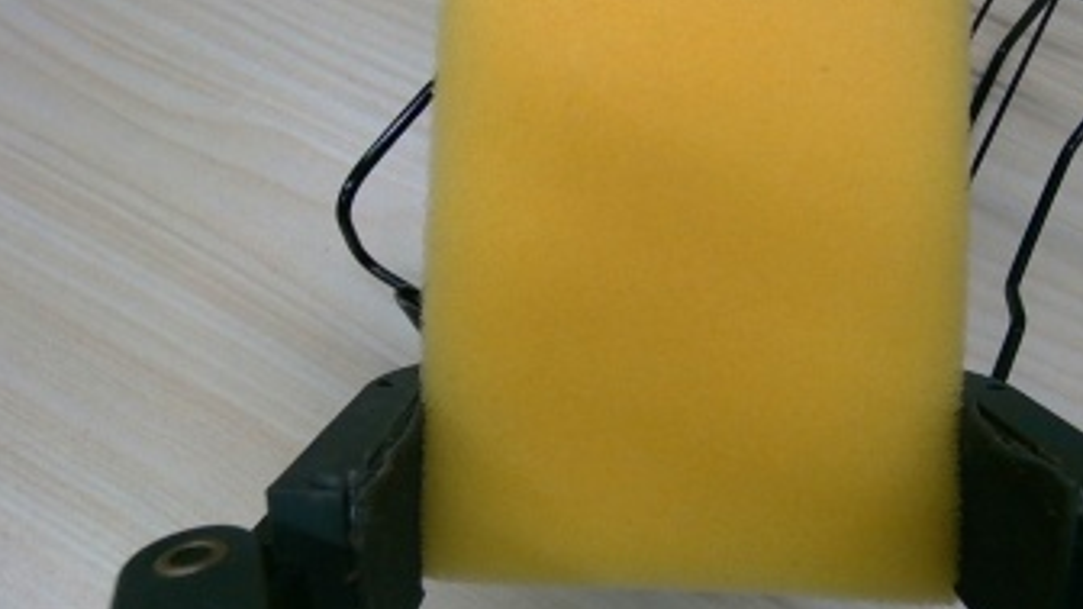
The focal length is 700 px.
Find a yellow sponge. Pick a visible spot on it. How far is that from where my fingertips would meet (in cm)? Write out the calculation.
Where the fingertips would meet: at (673, 404), depth ≈ 11.2 cm
Yellow sponge: at (697, 278), depth ≈ 8.3 cm
Ahead = object depth − fingertip depth = 8.3 − 11.2 = -2.9 cm
Right of the fingertips ≈ 0.1 cm
Down from the fingertips ≈ -1.7 cm
Total distance = √(ahead² + right² + down²) = √((-2.9)² + 0.1² + (-1.7)²) = 3.4 cm
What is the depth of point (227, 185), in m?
0.22
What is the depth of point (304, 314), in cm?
20.9
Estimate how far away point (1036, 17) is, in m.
0.26
